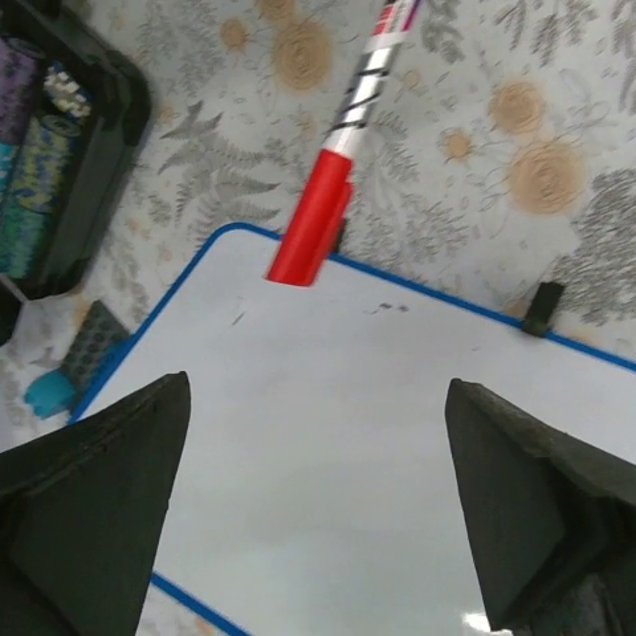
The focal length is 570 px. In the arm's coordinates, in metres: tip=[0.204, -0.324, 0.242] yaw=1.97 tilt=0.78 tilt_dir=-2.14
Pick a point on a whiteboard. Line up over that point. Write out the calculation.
Whiteboard: at (313, 543)
Spot straight below the gripper: (502, 273)
Offset right in the picture ~ -0.048 m
Offset up in the picture ~ -0.114 m
Picture right, in the arm's axes = (cos(yaw), sin(yaw)) = (cos(1.97), sin(1.97)) = (-0.389, 0.921)
Picture up, in the arm's axes = (-sin(yaw), cos(yaw)) = (-0.921, -0.389)
Move = offset right * picture right + offset up * picture up = -0.048 * (-0.389, 0.921) + (-0.114) * (-0.921, -0.389) = (0.124, 0.000) m
Target = tip + move = (0.204, -0.324) + (0.124, 0.000) = (0.328, -0.324) m
Distance to move = sqrt(0.124**2 + 0.000**2) = 0.124 m
Already lined up (within 0.02 m)? 0.124 >= 0.02, so no
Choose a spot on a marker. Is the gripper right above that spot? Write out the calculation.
Marker: at (317, 219)
Spot straight below the gripper: (502, 273)
Offset right in the picture ~ -0.010 m
Offset up in the picture ~ 0.043 m
Picture right, in the arm's axes = (cos(yaw), sin(yaw)) = (cos(1.97), sin(1.97)) = (-0.389, 0.921)
Picture up, in the arm's axes = (-sin(yaw), cos(yaw)) = (-0.921, -0.389)
Move = offset right * picture right + offset up * picture up = -0.010 * (-0.389, 0.921) + 0.043 * (-0.921, -0.389) = (-0.036, -0.026) m
Target = tip + move = (0.204, -0.324) + (-0.036, -0.026) = (0.168, -0.350) m
Distance to move = sqrt((-0.036)**2 + (-0.026)**2) = 0.044 m
Lined up (within 0.02 m)? 0.044 >= 0.02, so no
